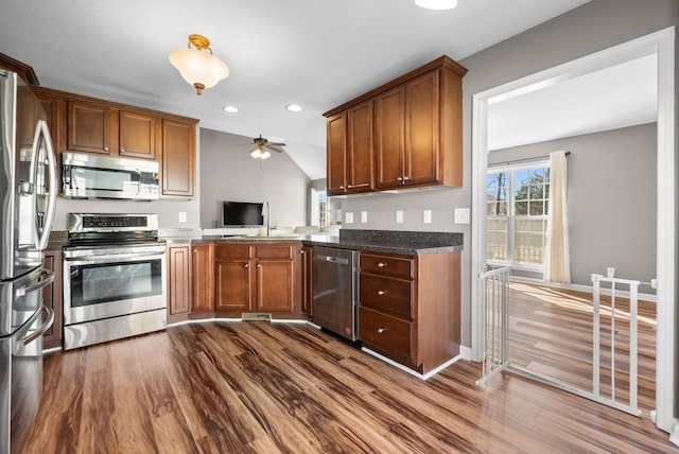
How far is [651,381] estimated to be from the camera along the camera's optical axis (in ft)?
6.57

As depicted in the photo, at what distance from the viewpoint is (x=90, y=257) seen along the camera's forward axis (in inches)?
106

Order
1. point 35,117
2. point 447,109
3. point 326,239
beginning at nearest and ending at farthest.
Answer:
point 35,117 < point 447,109 < point 326,239

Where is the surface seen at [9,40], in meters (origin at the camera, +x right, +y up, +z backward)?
(-2.34, 1.32, -2.17)

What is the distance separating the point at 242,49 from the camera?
231 cm

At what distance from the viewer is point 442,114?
227 cm

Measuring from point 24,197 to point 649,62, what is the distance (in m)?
4.54

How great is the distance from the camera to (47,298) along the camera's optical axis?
250cm

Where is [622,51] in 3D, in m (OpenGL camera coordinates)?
(1.59, 0.98, -1.72)

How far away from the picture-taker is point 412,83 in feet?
8.02

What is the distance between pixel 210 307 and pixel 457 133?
2.98 m

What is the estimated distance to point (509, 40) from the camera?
2184 millimetres

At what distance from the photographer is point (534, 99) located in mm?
3500

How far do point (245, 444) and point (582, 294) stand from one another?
5.07 m

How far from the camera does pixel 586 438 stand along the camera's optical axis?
152 cm

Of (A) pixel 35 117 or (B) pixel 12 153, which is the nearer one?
(B) pixel 12 153

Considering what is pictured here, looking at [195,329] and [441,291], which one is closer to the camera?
[441,291]

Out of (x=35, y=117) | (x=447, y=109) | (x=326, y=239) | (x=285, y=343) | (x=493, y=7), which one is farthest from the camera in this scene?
(x=326, y=239)

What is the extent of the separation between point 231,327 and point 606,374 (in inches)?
122

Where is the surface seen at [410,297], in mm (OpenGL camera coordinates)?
(487, -487, -2115)

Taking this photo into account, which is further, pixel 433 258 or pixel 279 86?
pixel 279 86

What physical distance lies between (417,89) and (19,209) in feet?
8.19

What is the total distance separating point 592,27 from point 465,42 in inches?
28.8
